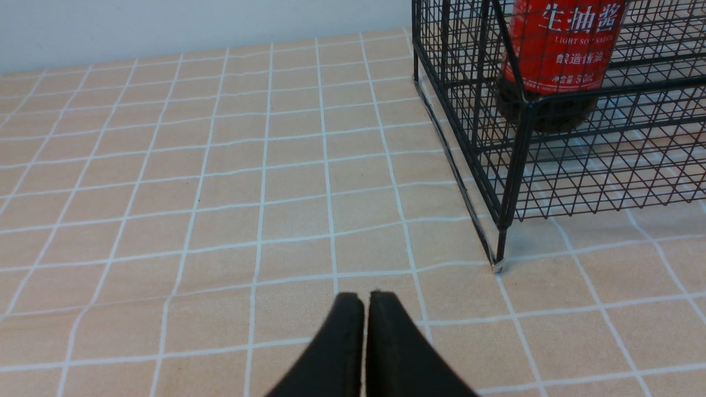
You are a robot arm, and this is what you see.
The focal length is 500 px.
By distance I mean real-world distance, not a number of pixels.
How far from pixel (171, 100) is pixel (134, 131)? Round it. Write numbers in words. Five centimetres.
Tell me the distance from the viewpoint to pixel (644, 378). Round it. Write numbers in words. Twenty-four centimetres.
Report the depth value at pixel (171, 100). Round it. Write numbers in words. Forty-seven centimetres.
What's the camera's distance to pixel (611, 130)? Round it. Write numbers in words. Thirty centimetres.
i need the depth for pixel (134, 131)
Round it. Write numbers in words. Forty-three centimetres.
